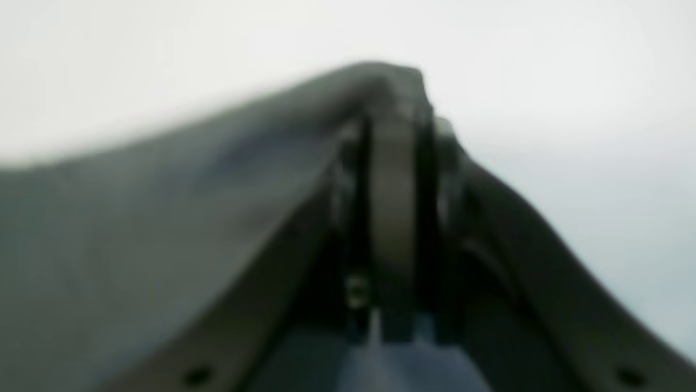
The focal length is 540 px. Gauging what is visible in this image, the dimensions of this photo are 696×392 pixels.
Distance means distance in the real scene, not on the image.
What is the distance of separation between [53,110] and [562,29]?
23.2 cm

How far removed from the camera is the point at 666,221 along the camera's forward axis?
0.218m

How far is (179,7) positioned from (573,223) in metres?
0.202

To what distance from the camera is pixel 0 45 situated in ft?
0.864

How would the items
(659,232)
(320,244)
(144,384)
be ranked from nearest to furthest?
1. (144,384)
2. (320,244)
3. (659,232)

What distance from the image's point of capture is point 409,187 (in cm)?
9.7

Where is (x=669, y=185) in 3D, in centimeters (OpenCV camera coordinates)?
(14.0, -0.5, 22.0)

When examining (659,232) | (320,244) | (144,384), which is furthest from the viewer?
(659,232)

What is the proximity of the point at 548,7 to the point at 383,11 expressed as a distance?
0.249 feet

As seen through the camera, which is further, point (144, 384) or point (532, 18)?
point (532, 18)

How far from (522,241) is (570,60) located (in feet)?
0.604

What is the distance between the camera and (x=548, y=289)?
2.73 inches

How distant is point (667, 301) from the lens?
0.213m

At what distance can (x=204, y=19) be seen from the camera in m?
0.254

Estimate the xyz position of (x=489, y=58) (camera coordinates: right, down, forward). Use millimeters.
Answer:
(64, -62, 238)

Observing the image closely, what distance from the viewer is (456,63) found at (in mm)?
239

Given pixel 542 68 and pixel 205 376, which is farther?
pixel 542 68

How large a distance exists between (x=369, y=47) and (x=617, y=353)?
20.6 centimetres

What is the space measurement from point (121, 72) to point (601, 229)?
0.224 m

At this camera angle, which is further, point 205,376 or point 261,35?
point 261,35

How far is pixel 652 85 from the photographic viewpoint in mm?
227

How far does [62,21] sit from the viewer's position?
261mm

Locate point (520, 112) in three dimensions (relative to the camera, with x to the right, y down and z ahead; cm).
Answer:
(7.7, -3.7, 23.2)
